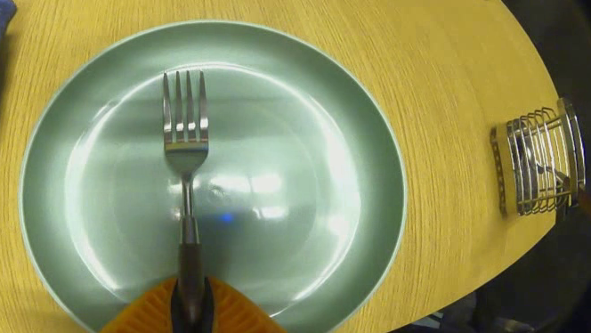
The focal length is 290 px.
camera distance: the fork at (186, 139) less than the point at (301, 62)? Return a boolean.
True
Estimate depth: the green plate at (63, 129). Answer in inches.
That's 4.2 inches.
Am I right that the point at (133, 246) is closer to the camera than the point at (196, 318), or not? Return a boolean.
False
Estimate the distance that separates the fork at (186, 139) and the green plate at (63, 129). Answer in inches.
Close to 2.6 inches.
The point at (386, 196) and the point at (133, 246): distance, in inches?
Close to 5.5 inches.
